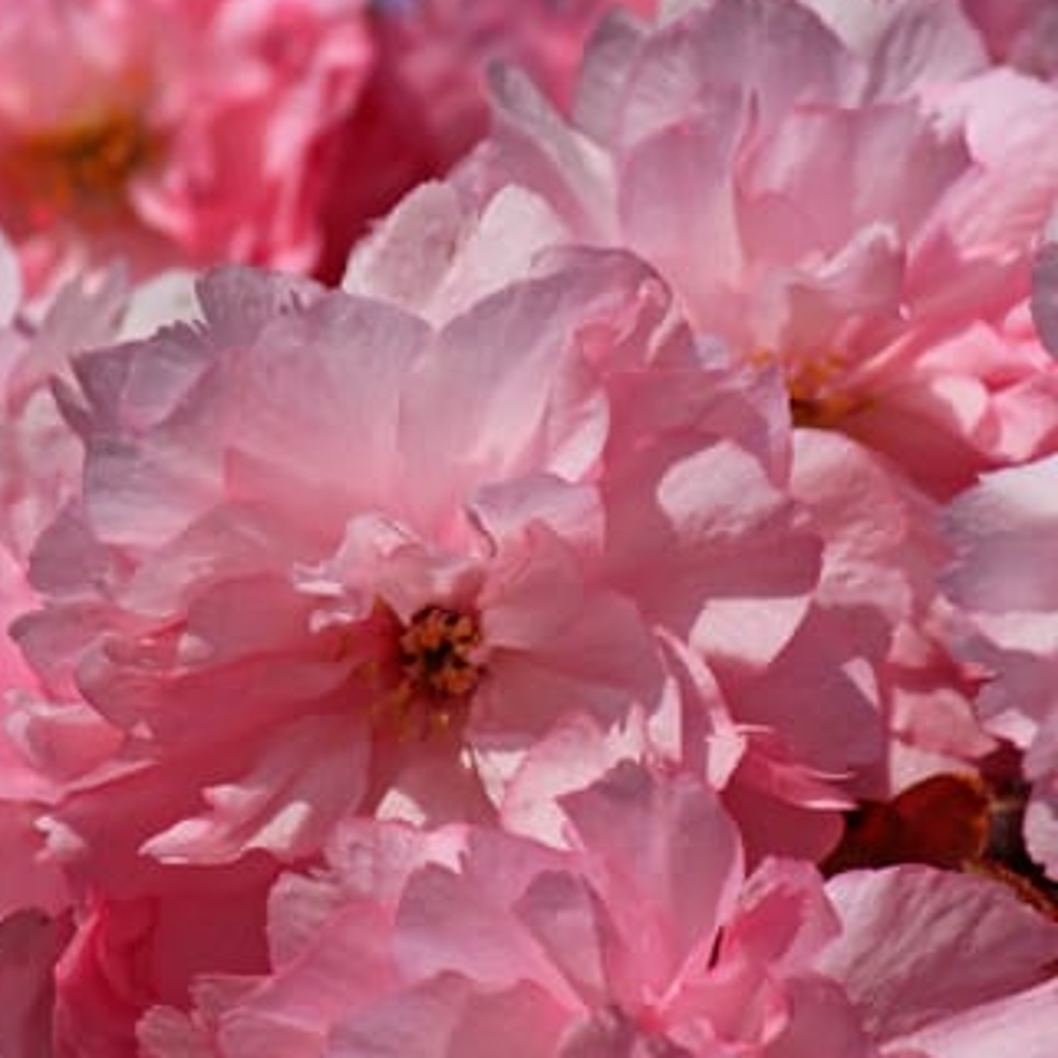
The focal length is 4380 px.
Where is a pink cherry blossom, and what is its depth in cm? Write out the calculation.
Position in the image: (407, 558)
Opposite edges: (31, 657), (782, 453)
Span in the image = sqrt((782 - 31)**2 + (657 - 453)**2) = 778 px
Physical span ~ 4.6 cm
Distance = focal length * physical span / span in the image = 4380 * 4.6 / 778 = 25.9 cm
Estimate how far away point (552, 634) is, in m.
0.260
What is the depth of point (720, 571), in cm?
25.9
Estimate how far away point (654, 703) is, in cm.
25.6
